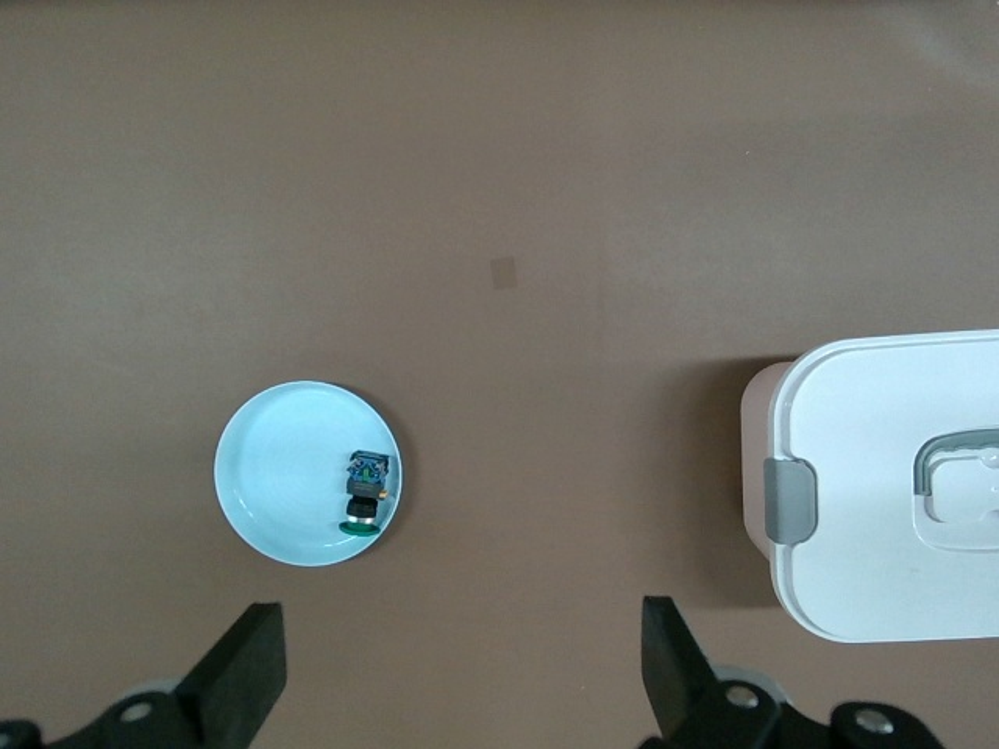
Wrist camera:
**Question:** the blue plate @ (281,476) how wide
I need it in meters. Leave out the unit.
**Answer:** 0.184

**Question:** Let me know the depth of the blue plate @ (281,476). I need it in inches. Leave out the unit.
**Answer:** 23.9

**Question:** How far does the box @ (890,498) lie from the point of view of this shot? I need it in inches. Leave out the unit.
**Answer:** 17.7

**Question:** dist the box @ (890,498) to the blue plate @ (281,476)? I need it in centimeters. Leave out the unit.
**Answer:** 53.7

